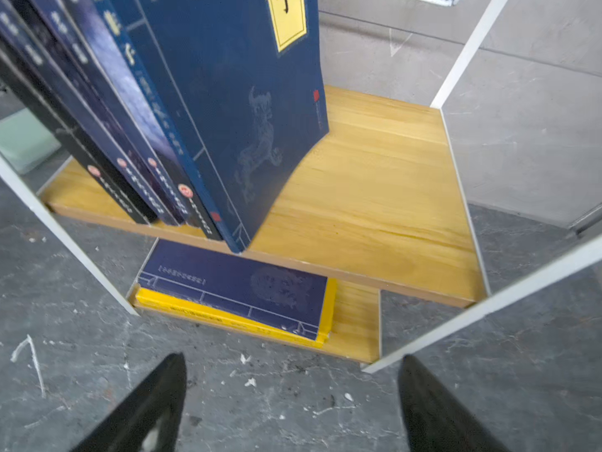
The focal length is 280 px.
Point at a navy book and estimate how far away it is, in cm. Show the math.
Location: (274, 295)
Opposite edges: (149, 255), (323, 309)
Span in pixels = √((323 - 149)² + (309 - 255)²) = 182 px
Actual span ≈ 18.4 cm
Depth = focal length · actual span / span in pixels = 280 · 18.4 / 182 = 28.3 cm
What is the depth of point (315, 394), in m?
0.315
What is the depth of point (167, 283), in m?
0.279
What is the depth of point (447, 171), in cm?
23.6
